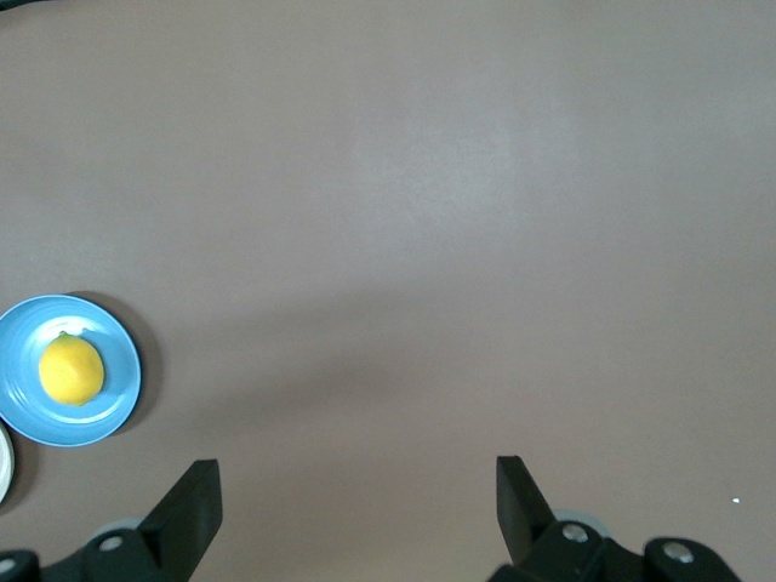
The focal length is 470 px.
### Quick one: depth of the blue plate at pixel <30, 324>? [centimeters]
59.3 cm

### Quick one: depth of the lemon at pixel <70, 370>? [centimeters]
55.4 cm

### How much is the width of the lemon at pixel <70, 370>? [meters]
0.079 m

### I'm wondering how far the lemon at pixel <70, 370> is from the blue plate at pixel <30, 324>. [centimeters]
10.2 cm

